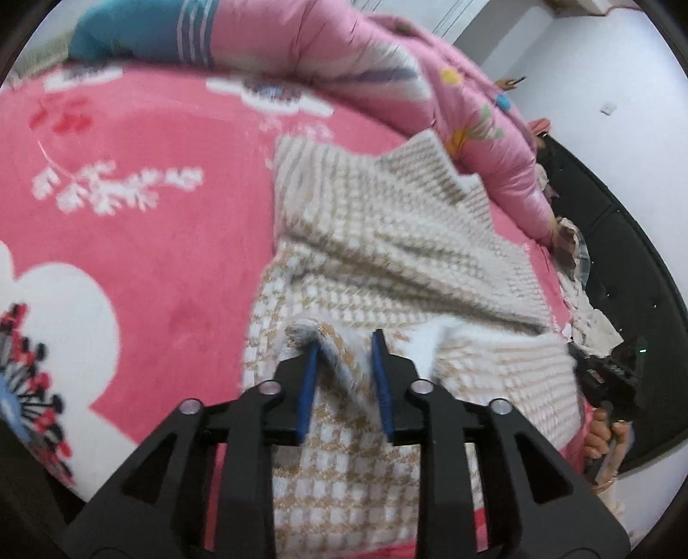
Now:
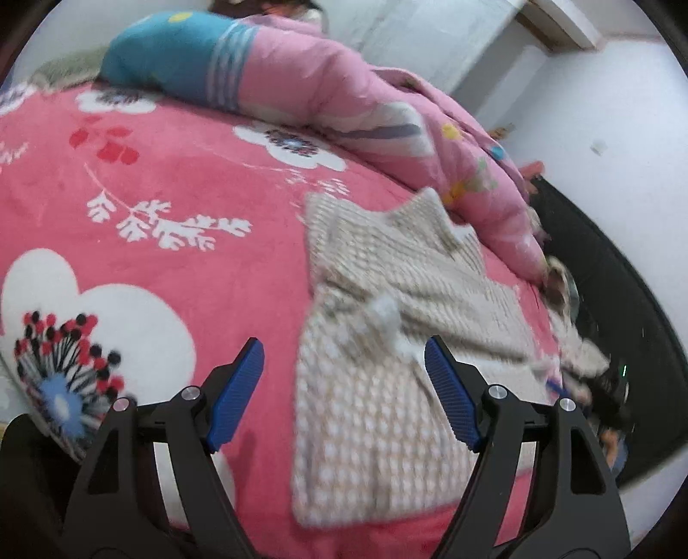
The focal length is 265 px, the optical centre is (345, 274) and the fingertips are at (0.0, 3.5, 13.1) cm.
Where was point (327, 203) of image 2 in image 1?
[302, 144]
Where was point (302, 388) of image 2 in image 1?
[248, 383]
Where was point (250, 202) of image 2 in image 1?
[208, 150]
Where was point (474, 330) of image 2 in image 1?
[482, 293]
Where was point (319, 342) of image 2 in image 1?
[275, 316]
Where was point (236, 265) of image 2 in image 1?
[180, 223]
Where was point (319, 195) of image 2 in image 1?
[294, 138]
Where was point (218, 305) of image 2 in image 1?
[152, 274]
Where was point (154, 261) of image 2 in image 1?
[86, 230]
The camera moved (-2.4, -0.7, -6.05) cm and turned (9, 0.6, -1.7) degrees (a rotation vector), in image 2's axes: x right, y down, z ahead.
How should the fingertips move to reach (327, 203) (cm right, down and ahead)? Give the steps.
In image 1: (302, 144)
Lens distortion: too large to triangulate
Depth ≈ 34.7 cm
Right of the camera ≈ -2.5 cm
Down from the camera ≈ -9.5 cm
Offset = (right, down, depth) − fingertips = (-2.5, -9.5, 34.7) − (0.0, 3.5, 13.1) = (-2.5, -13.0, 21.6) cm
Would the fingertips close on that exact spot? no
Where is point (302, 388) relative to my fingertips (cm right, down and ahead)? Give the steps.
In image 1: (248, 383)
Lens distortion: too large to triangulate
Depth ≈ 17.5 cm
Right of the camera ≈ -3.1 cm
Down from the camera ≈ 8.2 cm
Offset = (right, down, depth) − fingertips = (-3.1, 8.2, 17.5) − (0.0, 3.5, 13.1) = (-3.1, 4.7, 4.4) cm
Would the fingertips close on that exact spot? no
